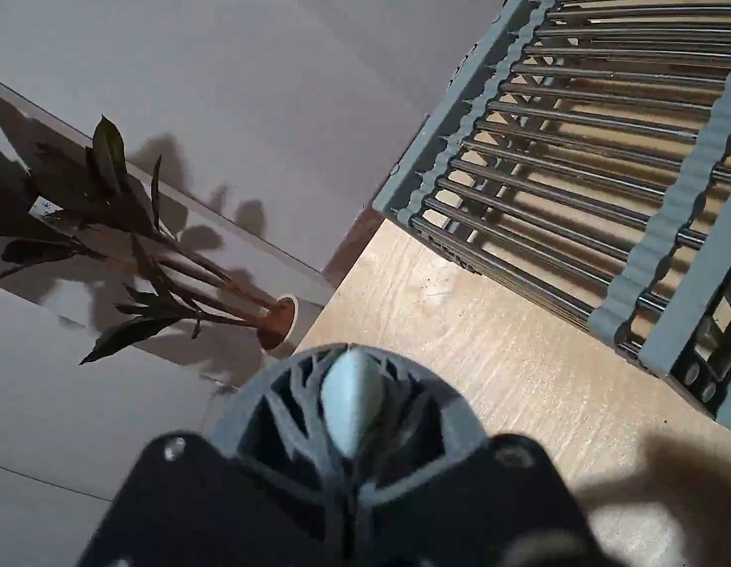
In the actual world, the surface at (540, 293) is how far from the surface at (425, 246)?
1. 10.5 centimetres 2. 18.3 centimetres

2

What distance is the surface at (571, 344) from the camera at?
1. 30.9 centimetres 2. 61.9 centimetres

1

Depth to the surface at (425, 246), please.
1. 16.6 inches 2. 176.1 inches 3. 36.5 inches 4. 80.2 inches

1

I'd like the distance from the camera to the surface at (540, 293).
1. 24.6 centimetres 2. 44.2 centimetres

1

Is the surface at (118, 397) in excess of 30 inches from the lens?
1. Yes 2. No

1

